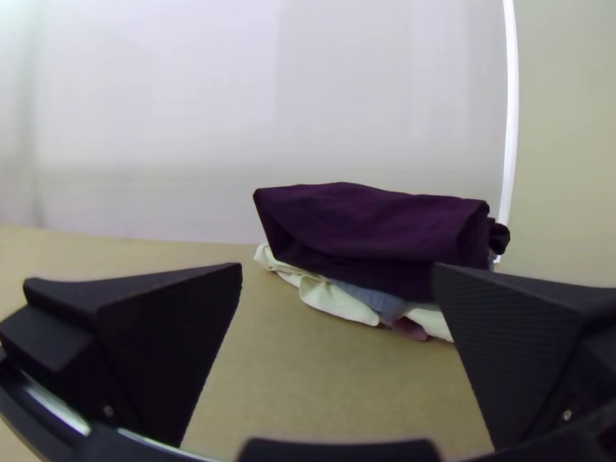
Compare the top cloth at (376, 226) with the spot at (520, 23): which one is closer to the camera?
The top cloth at (376, 226).
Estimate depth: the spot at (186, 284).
0.073 m.
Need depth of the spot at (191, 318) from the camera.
0.075 m.
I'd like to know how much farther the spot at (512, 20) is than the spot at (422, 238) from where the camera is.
0.237 m.
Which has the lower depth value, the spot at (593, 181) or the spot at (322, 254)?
The spot at (322, 254).
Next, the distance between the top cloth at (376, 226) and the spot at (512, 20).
0.698 m.
